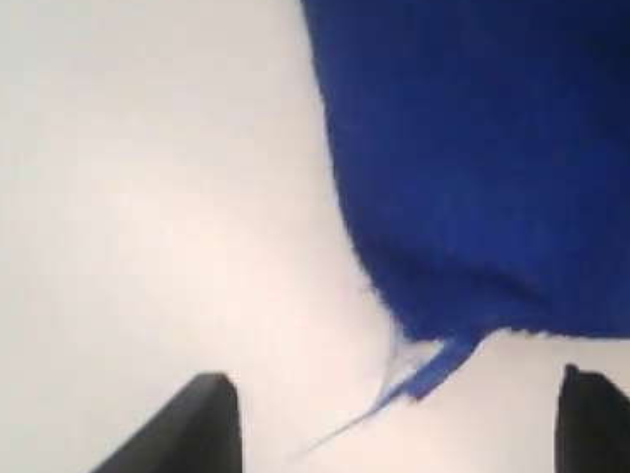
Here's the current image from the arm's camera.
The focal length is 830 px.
- Depth estimate for pixel (156,336), please. Answer in a sentence.
- From the lens, pixel (156,336) is about 22.9 cm away.
- What's the as-the-crow-flies distance from pixel (248,205) to pixel (31,165)? Answer in a sentence.
- The estimated distance from pixel (31,165) to pixel (248,205) is 5.8 cm.
- When you look at this picture and think about how far things are from the camera, which would you say is nearer, pixel (498,217) or pixel (16,389)? Answer in a sentence.
- Comparing pixel (498,217) with pixel (16,389), the nearer to the camera is pixel (498,217).
- Tell me how far it is between pixel (16,389) and pixel (498,217). Answer in a sentence.
- The distance from pixel (16,389) to pixel (498,217) is 14.1 cm.
- Quick check: how far is pixel (356,468) from pixel (156,336)? Answer in a sentence.
- Pixel (356,468) and pixel (156,336) are 6.4 cm apart.
- I'd like the distance from the camera to pixel (356,468). Answer in a sentence.
- Pixel (356,468) has a depth from the camera of 22.7 cm.
- Determine whether pixel (31,165) is positioned at a distance of less than 9 cm from the camera.
- No.
- please estimate depth for pixel (364,250)
Answer in a sentence.
- The camera is separated from pixel (364,250) by 20.9 cm.
